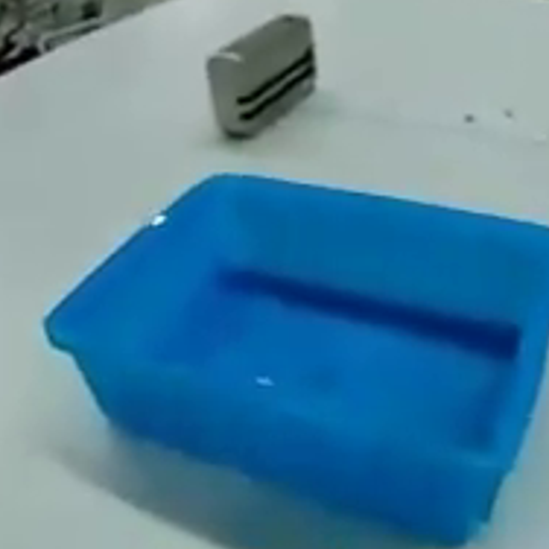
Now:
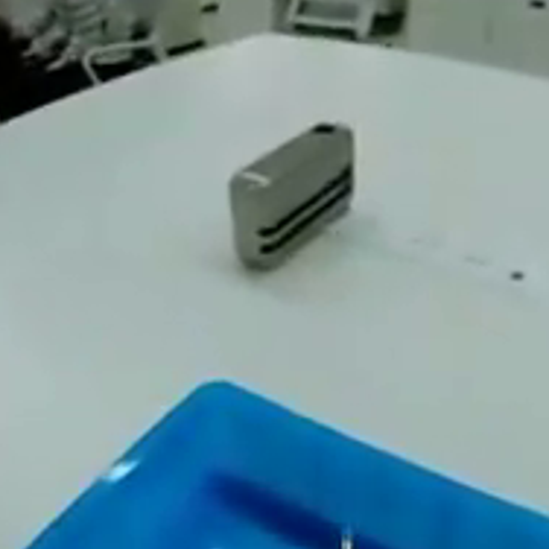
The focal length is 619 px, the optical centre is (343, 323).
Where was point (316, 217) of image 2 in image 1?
[287, 91]
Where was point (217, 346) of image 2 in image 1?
hidden
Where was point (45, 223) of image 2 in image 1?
[38, 142]
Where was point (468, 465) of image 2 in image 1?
hidden
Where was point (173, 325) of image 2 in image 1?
[171, 186]
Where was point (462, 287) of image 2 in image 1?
[426, 131]
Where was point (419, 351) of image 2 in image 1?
[393, 175]
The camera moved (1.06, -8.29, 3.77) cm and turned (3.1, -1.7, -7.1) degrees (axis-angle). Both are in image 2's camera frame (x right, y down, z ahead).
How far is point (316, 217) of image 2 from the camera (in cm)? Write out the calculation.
Same point in image 1: (287, 91)
Lens distortion: too large to triangulate
Estimated depth ≈ 43.2 cm
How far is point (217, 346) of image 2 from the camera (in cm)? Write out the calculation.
Same point in image 1: hidden, so can't triangulate
Estimated depth ≈ 34.7 cm
